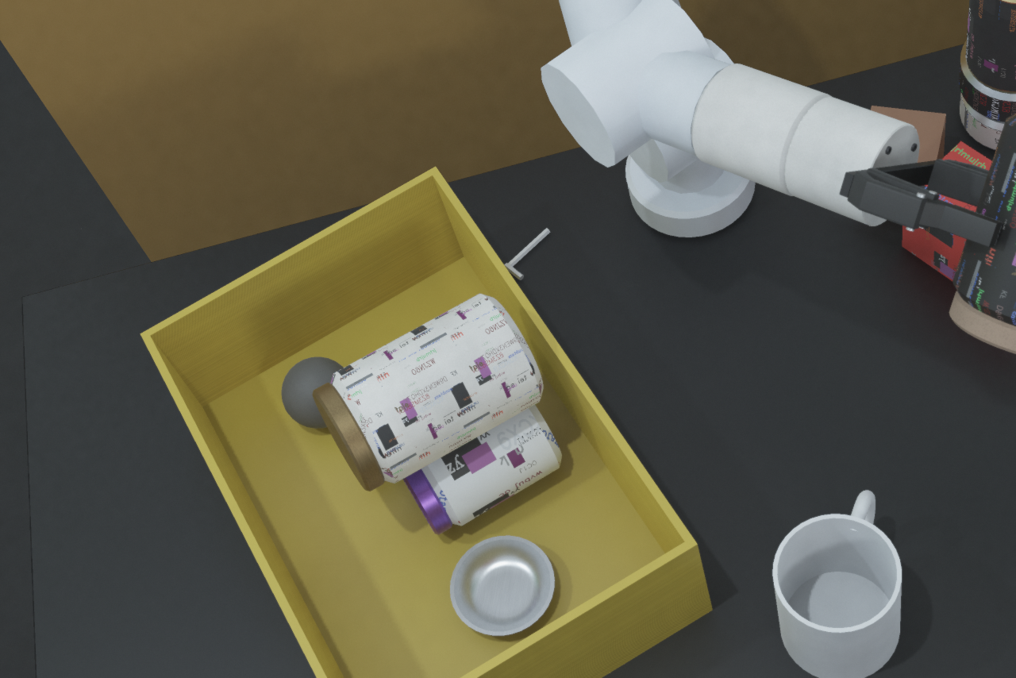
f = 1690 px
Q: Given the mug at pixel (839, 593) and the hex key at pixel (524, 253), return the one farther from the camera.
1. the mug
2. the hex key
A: 2.
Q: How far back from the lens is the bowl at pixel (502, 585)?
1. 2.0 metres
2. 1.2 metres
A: 2.
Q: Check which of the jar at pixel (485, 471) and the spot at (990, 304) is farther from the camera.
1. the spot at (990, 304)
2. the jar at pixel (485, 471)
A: 2.
